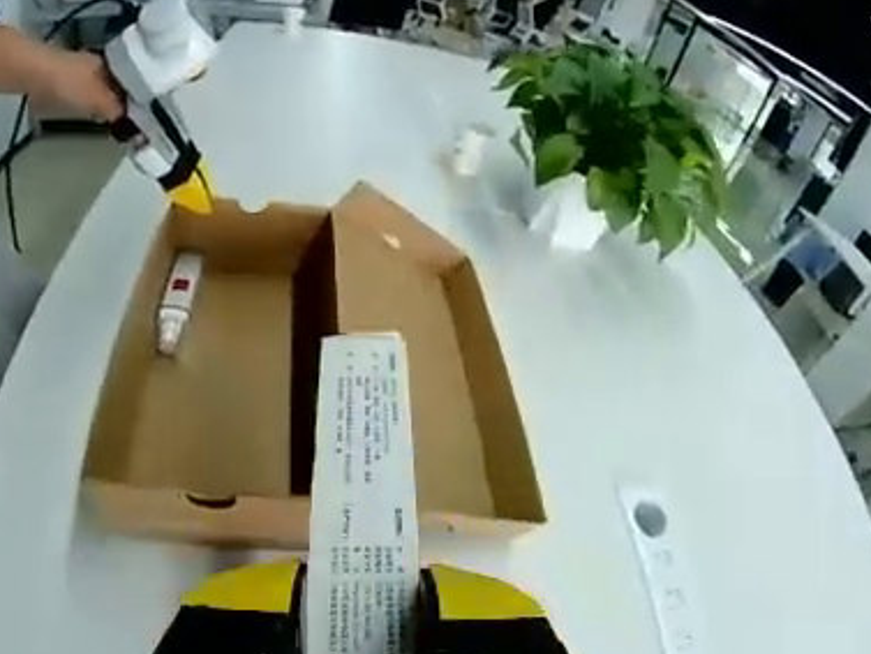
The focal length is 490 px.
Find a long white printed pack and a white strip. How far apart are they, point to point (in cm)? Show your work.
Long white printed pack: at (363, 504), depth ~ 11.7 cm
White strip: at (654, 539), depth ~ 37.5 cm
Gap in the image plane ~ 31.2 cm
Depth gap = 37.5 - 11.7 = 25.8 cm
Total distance = sqrt(gap in the image plane**2 + depth gap**2) = sqrt(31.2**2 + 25.8**2) = 40.5 cm
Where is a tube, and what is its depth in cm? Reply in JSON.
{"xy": [176, 296], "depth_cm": 41.1}
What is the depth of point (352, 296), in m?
0.383
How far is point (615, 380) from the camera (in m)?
0.514
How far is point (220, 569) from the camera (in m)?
0.294
